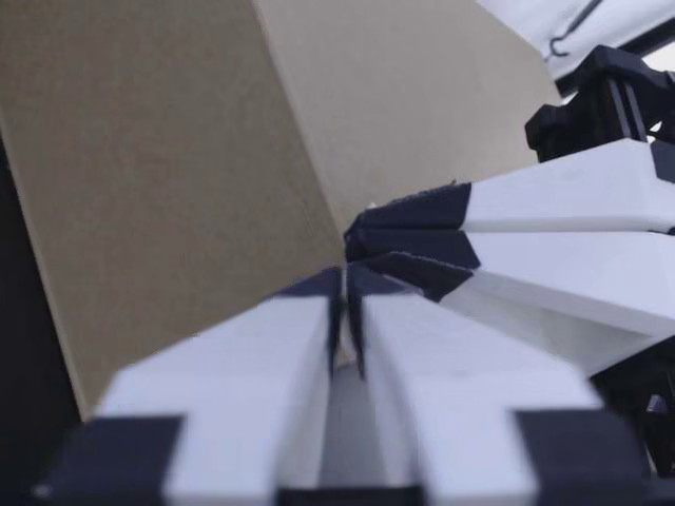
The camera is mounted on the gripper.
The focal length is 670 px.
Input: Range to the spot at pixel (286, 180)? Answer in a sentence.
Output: The spot at pixel (286, 180) sits about 0.185 m away.
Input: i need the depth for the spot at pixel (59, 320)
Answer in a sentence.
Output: It's roughly 0.235 m from the lens.
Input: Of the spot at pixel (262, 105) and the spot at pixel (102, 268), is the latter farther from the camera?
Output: yes
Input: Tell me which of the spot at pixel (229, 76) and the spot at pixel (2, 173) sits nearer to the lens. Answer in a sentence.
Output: The spot at pixel (229, 76) is closer to the camera.
